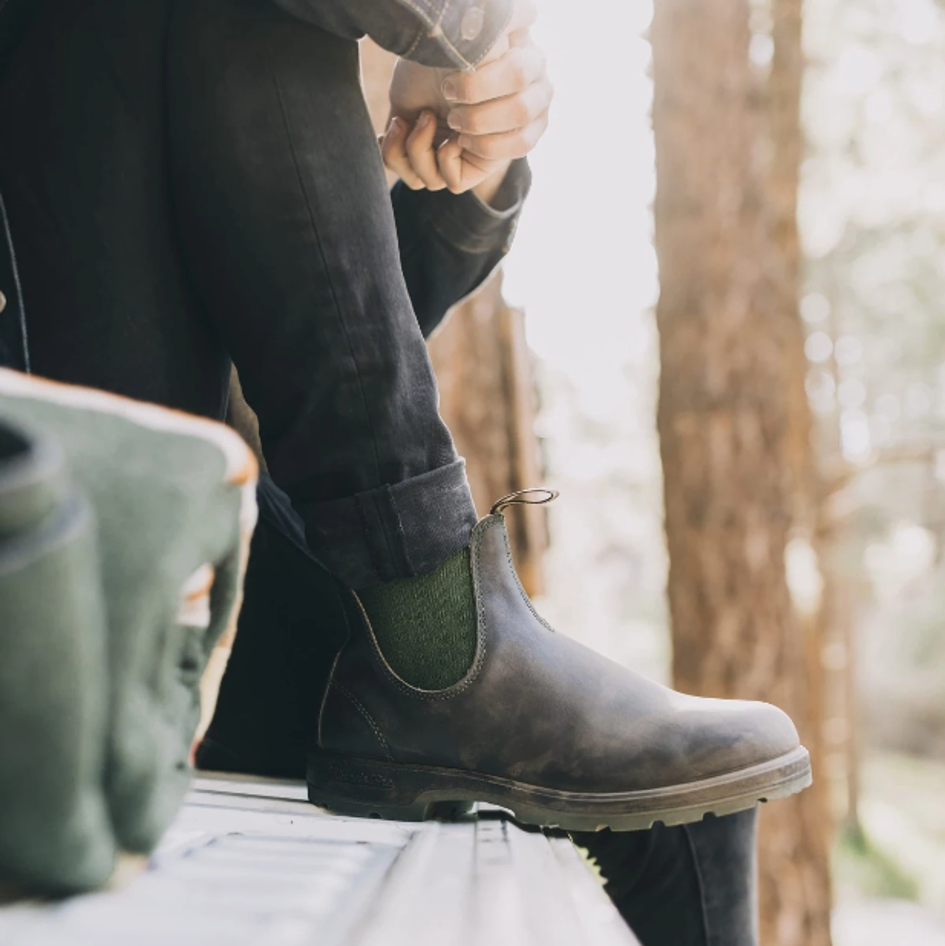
[request] How long is the brown leather chelsea boot at its longest point?
[a] 292mm [b] 149mm
[reply] [a]
[request] What depth does the camera see the brown leather chelsea boot at?
[a] 873mm [b] 265mm [c] 481mm [d] 146mm
[reply] [a]
